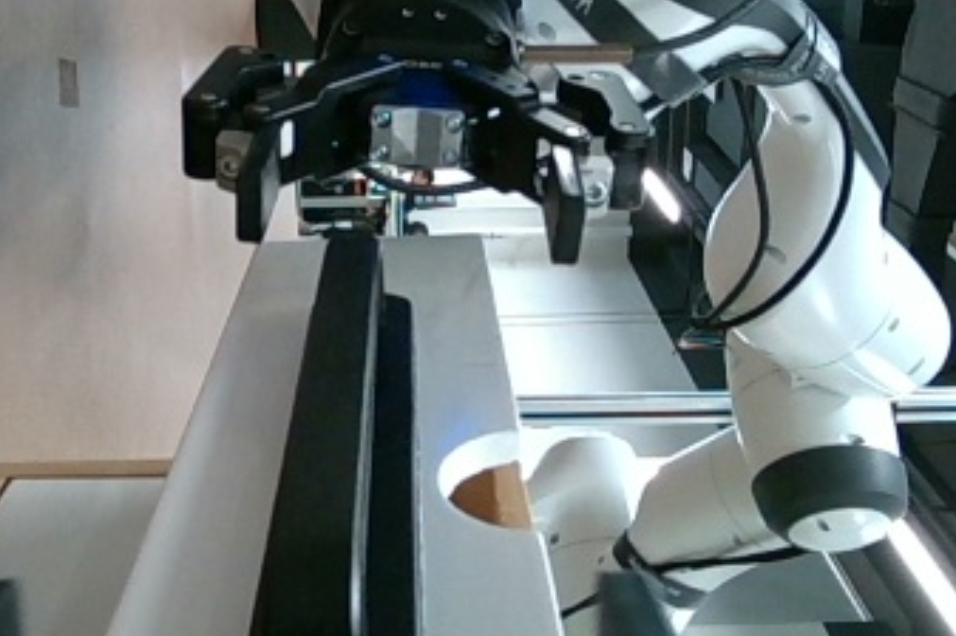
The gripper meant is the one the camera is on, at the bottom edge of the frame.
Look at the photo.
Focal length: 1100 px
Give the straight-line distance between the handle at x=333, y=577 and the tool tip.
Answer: 0.9cm
